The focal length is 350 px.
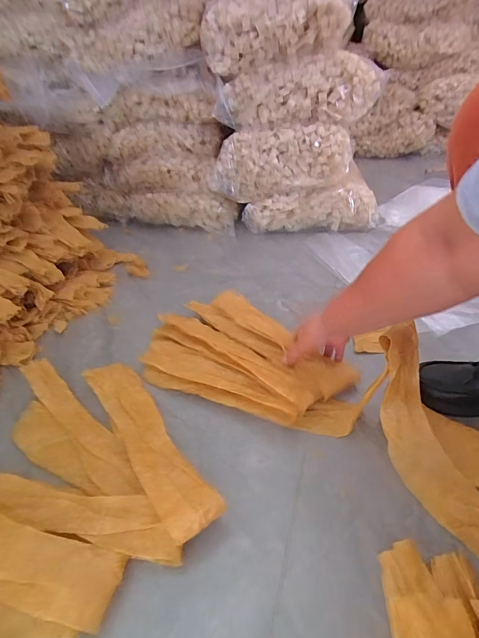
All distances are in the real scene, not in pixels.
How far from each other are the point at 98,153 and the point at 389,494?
3.859ft

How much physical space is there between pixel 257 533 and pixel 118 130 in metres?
1.152

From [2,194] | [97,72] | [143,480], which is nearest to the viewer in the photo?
[143,480]

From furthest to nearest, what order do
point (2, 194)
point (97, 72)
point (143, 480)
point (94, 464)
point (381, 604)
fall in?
point (97, 72), point (2, 194), point (94, 464), point (143, 480), point (381, 604)

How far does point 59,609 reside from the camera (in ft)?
1.228

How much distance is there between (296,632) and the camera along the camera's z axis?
378mm

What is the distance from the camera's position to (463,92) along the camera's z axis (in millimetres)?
1326

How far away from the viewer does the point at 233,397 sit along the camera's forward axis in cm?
57.8

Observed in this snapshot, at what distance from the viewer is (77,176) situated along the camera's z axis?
1176mm

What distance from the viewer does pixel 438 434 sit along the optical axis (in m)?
0.519

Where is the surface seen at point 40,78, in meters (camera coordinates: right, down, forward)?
(-0.585, -0.709, 1.036)

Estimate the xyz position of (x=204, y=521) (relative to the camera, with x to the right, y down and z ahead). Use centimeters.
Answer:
(-4.2, 24.3, 42.2)

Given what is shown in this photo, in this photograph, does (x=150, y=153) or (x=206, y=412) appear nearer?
(x=206, y=412)

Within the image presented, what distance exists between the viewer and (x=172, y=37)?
0.916 meters

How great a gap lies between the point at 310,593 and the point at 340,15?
1077 mm

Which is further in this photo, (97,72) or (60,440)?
(97,72)

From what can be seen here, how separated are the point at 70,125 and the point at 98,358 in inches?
31.87

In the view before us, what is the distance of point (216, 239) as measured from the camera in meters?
1.087

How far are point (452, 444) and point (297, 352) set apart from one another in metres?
0.257

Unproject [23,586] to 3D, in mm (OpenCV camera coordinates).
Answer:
(-237, 295, 388)

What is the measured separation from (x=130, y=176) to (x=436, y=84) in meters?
1.195

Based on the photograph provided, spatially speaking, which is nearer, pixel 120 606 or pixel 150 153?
pixel 120 606

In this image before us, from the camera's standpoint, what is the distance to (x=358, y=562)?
421 mm
